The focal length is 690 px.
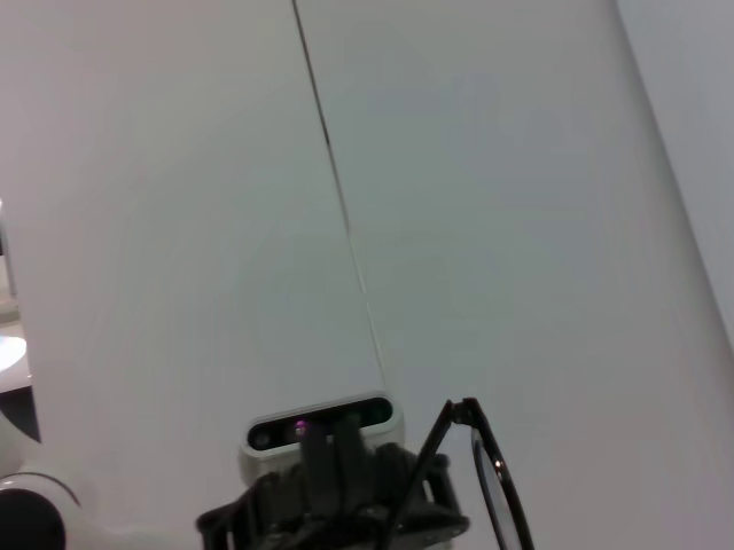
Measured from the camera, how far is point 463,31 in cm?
84.5

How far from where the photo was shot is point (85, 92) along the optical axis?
0.851 m

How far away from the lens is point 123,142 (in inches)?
33.20

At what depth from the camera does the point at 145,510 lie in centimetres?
79.4

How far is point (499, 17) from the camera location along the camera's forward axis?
0.846 meters

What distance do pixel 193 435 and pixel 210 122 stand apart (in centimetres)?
37.3

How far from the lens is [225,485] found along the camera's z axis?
0.796 m

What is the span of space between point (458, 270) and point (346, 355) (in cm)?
16.5

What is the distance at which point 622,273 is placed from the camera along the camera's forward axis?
0.816m

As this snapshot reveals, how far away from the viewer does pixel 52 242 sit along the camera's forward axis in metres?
0.835

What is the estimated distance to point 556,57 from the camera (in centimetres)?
84.3

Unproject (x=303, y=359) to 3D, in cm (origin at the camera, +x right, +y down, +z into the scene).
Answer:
(-8.4, 9.7, 81.1)

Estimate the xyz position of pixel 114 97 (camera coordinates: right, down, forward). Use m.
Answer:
(-0.316, -0.217, 0.849)

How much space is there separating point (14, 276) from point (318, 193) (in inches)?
14.71

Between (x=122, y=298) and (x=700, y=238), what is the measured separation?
2.207 feet

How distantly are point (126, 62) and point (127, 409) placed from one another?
418 mm

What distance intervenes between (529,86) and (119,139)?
0.497 m

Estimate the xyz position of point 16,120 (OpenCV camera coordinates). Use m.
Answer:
(-0.435, -0.190, 0.852)
